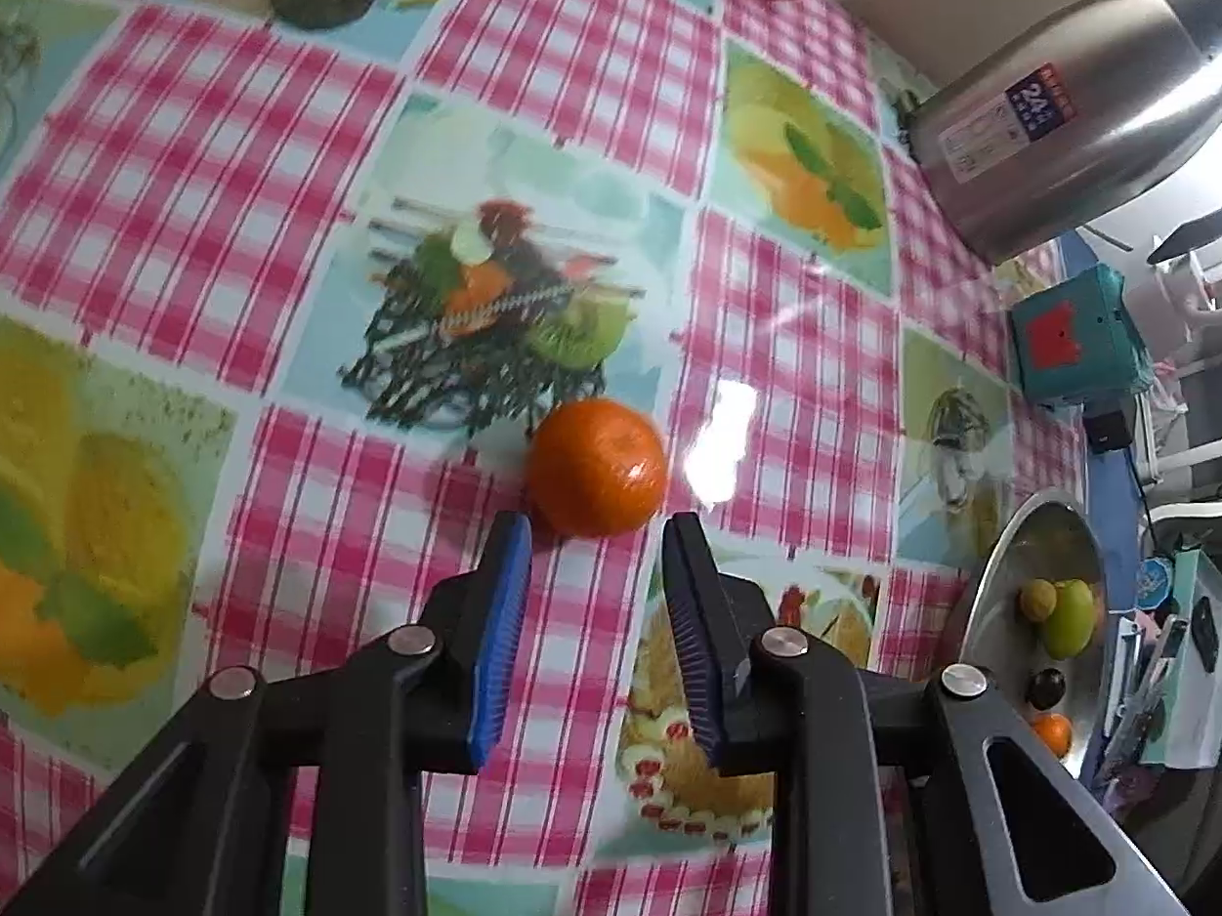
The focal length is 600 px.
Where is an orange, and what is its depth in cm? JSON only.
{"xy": [598, 480], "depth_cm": 15.5}
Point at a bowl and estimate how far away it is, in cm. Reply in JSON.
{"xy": [987, 581], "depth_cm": 20.7}
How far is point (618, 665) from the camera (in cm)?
17.0
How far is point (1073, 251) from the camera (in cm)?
44.4
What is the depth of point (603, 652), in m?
0.17
